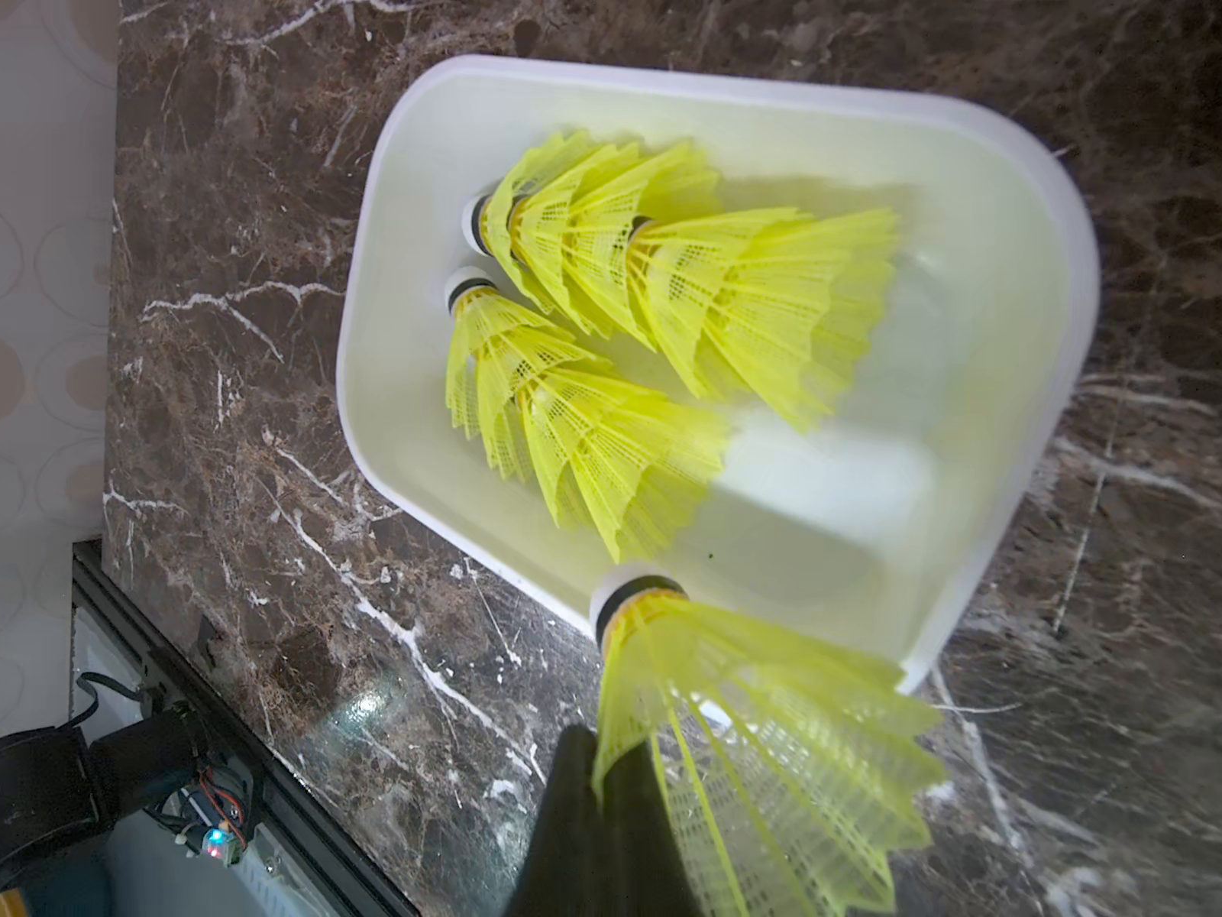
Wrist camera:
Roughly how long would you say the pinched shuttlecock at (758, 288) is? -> At its longest, the pinched shuttlecock at (758, 288) measures roughly 8.2 cm.
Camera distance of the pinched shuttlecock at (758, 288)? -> The pinched shuttlecock at (758, 288) appears at a camera distance of 15.2 cm.
